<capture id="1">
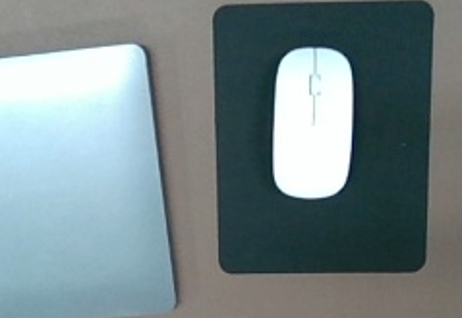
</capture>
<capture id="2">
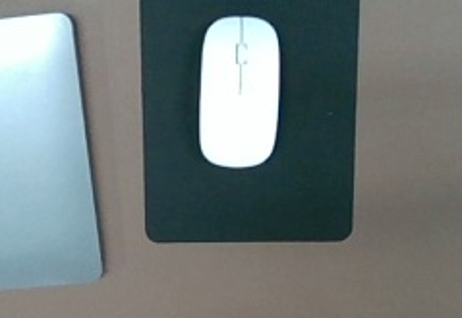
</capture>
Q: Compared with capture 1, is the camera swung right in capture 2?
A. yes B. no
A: A. yes
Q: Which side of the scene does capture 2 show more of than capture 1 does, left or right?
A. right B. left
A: A. right
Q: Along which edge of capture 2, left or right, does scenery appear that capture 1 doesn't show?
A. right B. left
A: A. right
